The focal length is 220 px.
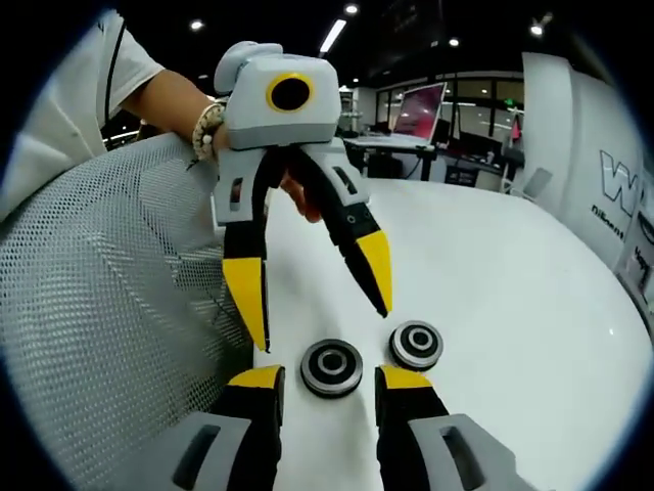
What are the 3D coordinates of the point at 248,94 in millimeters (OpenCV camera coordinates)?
(-47, -96, 92)

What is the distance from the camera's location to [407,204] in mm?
437

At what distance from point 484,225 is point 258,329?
48.2 centimetres

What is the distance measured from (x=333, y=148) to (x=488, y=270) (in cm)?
27.0

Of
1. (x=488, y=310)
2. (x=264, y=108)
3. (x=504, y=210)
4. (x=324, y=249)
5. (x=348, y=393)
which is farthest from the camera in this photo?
(x=504, y=210)

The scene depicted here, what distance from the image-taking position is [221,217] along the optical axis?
0.113 meters

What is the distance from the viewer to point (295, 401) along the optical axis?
0.126 metres

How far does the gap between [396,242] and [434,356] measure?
0.629 ft

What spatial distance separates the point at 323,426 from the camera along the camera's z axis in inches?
4.42

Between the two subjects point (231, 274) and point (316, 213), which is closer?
point (231, 274)

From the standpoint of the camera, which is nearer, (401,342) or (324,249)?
(401,342)

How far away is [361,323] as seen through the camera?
0.611 feet

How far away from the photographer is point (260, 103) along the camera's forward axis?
0.099 meters

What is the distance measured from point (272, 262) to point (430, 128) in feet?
2.084

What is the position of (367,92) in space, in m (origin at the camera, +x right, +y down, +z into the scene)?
(0.967, -4.297, 4.271)

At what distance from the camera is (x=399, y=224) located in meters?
0.351

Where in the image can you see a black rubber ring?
(305, 371)

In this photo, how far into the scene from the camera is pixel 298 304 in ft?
0.666
